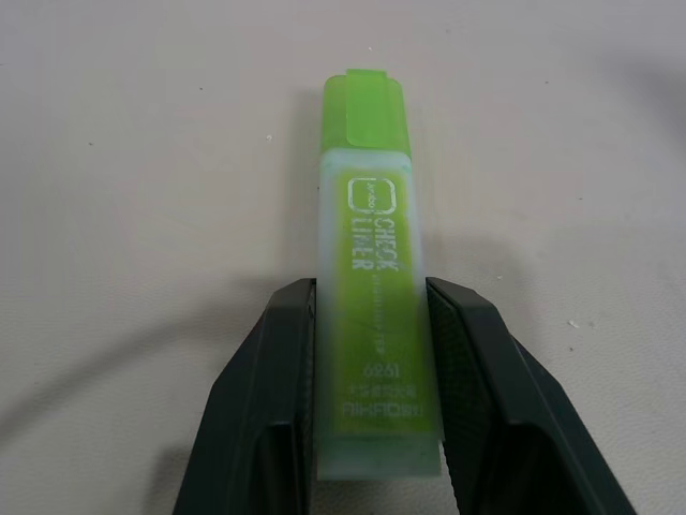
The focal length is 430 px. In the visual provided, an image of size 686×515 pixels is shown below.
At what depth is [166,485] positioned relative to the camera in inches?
3.39

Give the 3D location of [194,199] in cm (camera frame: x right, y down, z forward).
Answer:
(-4.2, -1.7, 12.0)

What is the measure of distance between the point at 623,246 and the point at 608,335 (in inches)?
1.22

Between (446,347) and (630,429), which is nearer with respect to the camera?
(446,347)

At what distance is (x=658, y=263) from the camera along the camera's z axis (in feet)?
0.40

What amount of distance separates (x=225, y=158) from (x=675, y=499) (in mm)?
141

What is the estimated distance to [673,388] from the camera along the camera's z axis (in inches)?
4.11

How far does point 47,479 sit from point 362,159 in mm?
100

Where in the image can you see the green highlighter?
(375,311)

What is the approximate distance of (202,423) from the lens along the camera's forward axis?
61 mm

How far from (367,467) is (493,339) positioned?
0.03 meters

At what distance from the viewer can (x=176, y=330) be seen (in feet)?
0.33

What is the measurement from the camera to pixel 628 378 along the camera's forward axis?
0.10 meters

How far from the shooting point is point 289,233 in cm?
11.4

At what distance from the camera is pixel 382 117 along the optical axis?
120 millimetres

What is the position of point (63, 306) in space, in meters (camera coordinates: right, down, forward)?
(-0.069, 0.012, 0.103)

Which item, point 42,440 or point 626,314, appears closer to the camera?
point 42,440

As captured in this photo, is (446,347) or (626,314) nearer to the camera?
(446,347)
